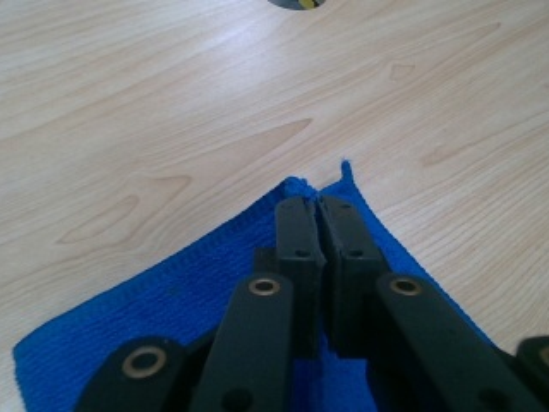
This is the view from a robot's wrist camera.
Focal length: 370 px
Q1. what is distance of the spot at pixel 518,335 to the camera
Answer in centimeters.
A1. 15.5 centimetres.

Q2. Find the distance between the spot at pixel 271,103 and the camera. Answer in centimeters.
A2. 20.3 centimetres.

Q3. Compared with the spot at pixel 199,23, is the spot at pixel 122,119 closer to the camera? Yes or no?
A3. Yes.

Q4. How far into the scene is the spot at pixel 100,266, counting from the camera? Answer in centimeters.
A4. 15.1 centimetres.

